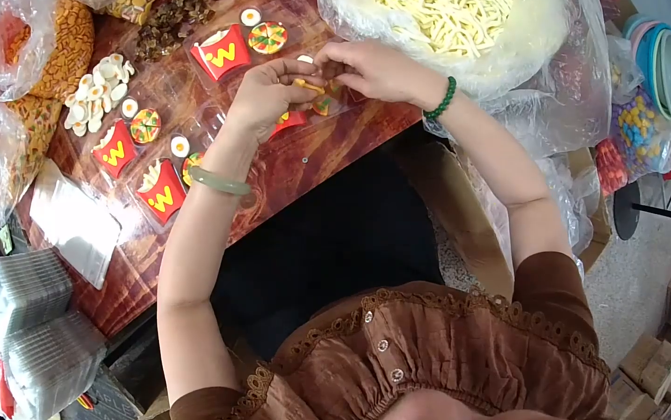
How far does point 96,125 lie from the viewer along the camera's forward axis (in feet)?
1.197

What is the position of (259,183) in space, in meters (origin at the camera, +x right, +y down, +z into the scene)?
(-0.108, -0.039, 0.398)

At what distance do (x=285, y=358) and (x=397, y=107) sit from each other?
0.361 metres

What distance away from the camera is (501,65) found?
0.330 meters

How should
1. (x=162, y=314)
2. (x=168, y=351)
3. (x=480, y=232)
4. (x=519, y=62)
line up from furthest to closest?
(x=480, y=232) → (x=519, y=62) → (x=162, y=314) → (x=168, y=351)

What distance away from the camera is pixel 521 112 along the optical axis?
386 millimetres

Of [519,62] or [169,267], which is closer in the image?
[169,267]

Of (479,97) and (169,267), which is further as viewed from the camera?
(479,97)

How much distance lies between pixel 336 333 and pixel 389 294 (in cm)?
6.6

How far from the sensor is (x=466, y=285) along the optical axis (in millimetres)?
1131

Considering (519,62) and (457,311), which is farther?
(519,62)

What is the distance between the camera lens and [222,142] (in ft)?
0.866

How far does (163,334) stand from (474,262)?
0.829 metres

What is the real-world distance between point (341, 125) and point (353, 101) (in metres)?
0.039

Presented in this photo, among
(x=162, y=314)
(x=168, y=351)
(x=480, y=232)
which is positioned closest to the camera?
(x=168, y=351)

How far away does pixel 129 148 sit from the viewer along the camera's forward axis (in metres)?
0.363

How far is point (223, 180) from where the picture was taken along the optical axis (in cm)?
28.0

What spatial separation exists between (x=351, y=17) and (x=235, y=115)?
0.219 meters

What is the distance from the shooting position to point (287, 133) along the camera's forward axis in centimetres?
39.2

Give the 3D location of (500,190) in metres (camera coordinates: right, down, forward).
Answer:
(0.203, -0.028, 0.310)

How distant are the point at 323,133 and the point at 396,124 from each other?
106 millimetres

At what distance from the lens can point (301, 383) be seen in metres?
0.227

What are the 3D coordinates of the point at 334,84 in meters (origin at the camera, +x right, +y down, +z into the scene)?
(0.001, -0.166, 0.352)
